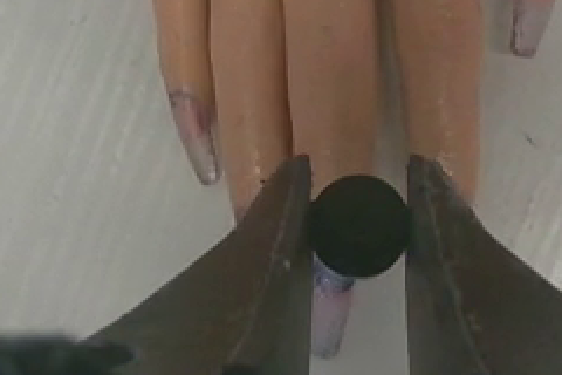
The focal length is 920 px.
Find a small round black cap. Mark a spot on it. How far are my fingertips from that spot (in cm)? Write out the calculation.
Where the fingertips would meet: pixel (362, 183), depth ≈ 14.9 cm
Small round black cap: pixel (359, 216), depth ≈ 12.9 cm
Forward = object depth - fingertip depth = 12.9 - 14.9 = -2.0 cm
Right of the fingertips ≈ 0.0 cm
Down from the fingertips ≈ 0.2 cm
Straight-line distance = sqrt(forward^2 + right^2 + down^2) = sqrt((-2.0)^2 + 0.0^2 + 0.2^2) = 2.0 cm
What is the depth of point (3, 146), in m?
0.198
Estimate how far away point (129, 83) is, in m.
0.198
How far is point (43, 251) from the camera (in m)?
0.195
